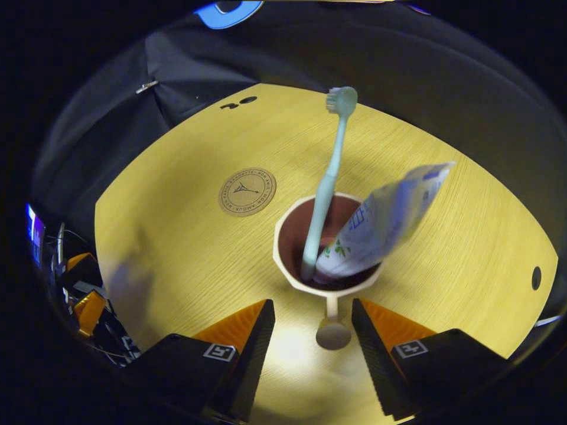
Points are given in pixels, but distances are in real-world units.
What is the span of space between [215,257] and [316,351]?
0.182 m

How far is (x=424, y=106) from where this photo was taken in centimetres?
23.0

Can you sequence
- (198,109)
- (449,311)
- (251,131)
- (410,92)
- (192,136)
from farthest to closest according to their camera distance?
(198,109) > (192,136) > (251,131) > (410,92) > (449,311)

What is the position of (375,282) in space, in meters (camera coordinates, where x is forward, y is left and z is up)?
(0.180, -0.100, -0.088)

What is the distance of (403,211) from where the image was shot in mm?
64

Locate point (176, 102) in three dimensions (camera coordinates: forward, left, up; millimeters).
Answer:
(668, 546, 604)

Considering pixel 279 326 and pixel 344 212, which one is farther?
pixel 279 326

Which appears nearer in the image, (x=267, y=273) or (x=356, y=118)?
(x=267, y=273)

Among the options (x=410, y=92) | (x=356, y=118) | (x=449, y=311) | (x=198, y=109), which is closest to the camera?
(x=449, y=311)

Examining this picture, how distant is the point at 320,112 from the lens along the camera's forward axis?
14.41 inches

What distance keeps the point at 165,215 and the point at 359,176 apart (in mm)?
340

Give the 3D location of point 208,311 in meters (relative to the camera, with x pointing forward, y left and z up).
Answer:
(0.202, 0.103, -0.142)

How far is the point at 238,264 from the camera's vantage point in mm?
226

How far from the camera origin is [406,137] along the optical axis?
28.0cm

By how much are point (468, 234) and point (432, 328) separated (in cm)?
15.5

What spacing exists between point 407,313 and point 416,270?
0.059 metres

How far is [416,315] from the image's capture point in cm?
14.5

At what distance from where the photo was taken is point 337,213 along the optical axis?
15.0 cm

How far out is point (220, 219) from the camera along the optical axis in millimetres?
269

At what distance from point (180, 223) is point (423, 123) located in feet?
1.668

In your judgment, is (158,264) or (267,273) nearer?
(267,273)

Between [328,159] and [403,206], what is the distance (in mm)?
240

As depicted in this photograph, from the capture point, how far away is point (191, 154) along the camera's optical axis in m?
0.383
